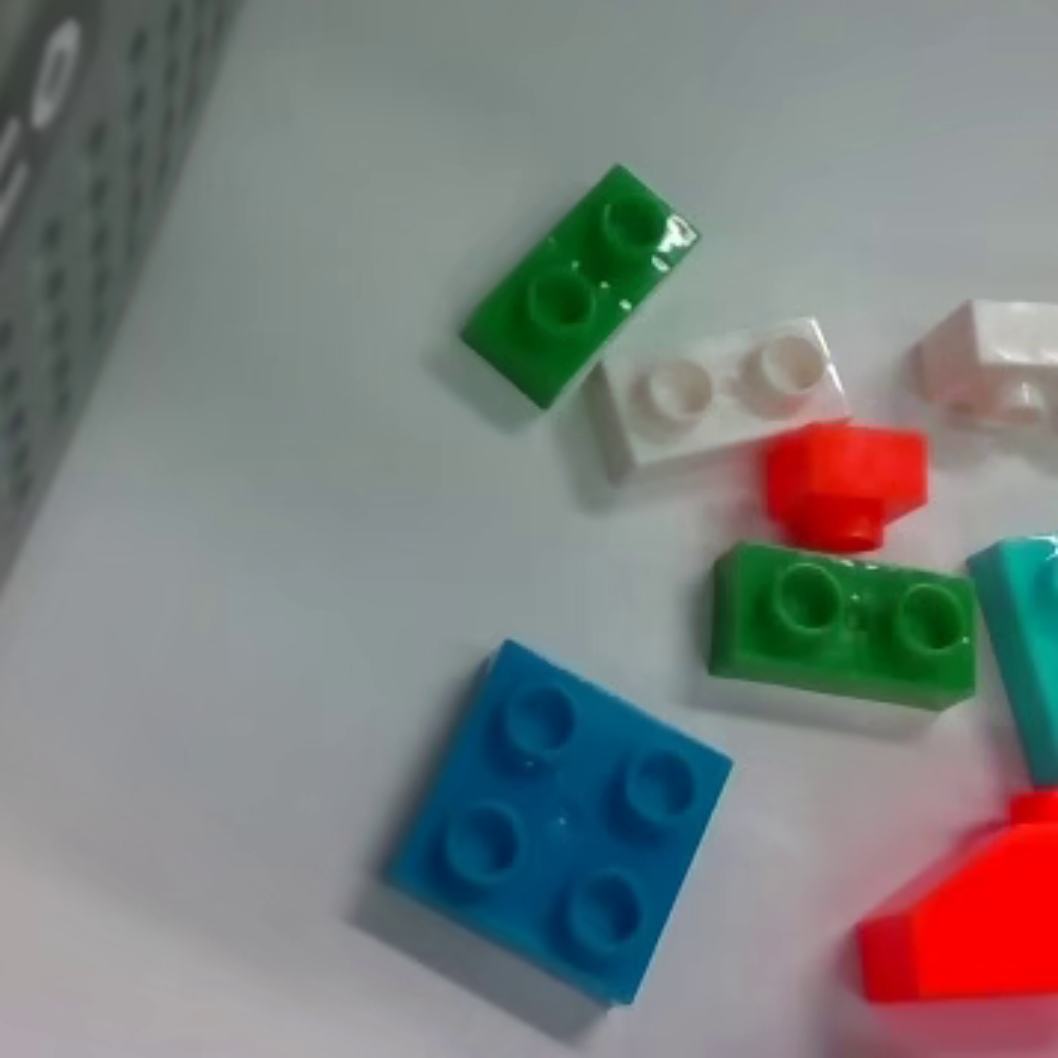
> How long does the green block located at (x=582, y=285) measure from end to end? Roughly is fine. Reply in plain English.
A ruler laid along the green block located at (x=582, y=285) would read about 3 cm.
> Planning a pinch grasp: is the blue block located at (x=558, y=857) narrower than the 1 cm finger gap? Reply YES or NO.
NO
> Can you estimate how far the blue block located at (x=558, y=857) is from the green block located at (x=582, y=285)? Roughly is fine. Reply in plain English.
The blue block located at (x=558, y=857) lies at a distance from the green block located at (x=582, y=285) of about 7 cm.
